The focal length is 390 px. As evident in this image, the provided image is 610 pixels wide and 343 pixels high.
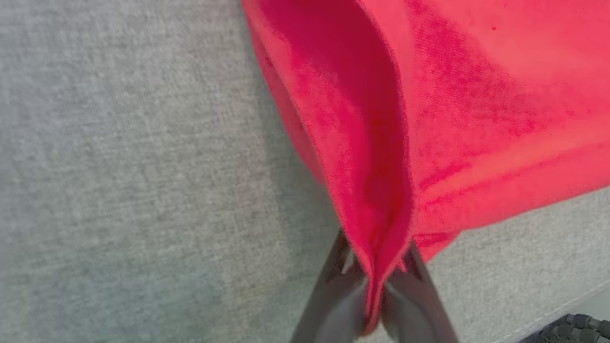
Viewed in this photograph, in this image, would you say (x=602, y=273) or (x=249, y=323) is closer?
(x=249, y=323)

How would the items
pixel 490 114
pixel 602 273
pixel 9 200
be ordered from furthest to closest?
pixel 602 273, pixel 490 114, pixel 9 200

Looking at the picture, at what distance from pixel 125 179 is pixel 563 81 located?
15.7cm

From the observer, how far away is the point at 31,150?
0.095 m

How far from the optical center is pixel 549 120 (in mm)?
140

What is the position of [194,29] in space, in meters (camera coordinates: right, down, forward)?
(-0.028, -0.036, 0.107)

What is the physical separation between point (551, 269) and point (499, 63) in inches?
3.55

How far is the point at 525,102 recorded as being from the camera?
13.5 centimetres

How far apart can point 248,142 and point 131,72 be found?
3.2 centimetres

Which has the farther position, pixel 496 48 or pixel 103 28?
pixel 496 48

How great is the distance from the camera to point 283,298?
0.365 ft

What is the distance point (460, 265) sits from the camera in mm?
131

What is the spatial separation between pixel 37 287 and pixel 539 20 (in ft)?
0.600

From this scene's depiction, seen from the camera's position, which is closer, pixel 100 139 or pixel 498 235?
pixel 100 139

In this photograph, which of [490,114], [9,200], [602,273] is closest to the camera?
[9,200]

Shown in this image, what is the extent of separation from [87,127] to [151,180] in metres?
0.018

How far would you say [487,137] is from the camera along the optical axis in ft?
0.424

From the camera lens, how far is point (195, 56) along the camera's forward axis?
0.107 meters

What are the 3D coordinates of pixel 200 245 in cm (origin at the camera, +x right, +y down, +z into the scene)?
(-2.7, 2.0, 10.5)

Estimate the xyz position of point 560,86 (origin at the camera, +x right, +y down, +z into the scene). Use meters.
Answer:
(0.101, -0.034, 0.142)

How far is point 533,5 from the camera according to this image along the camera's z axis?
0.473 ft

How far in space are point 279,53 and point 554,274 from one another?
0.143 meters

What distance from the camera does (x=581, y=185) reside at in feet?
0.473
